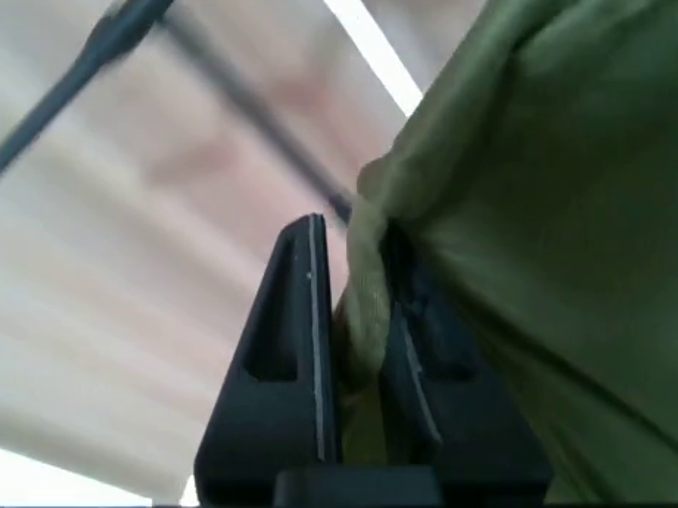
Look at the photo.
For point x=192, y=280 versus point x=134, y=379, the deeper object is point x=134, y=379.
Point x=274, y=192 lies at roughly 81.7cm from the camera.
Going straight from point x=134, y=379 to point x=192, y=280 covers 37.1cm.
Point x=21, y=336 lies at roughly 96.0cm from the camera.
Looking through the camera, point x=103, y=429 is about 126.1cm away.
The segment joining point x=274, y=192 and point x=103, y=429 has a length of 90.5cm.
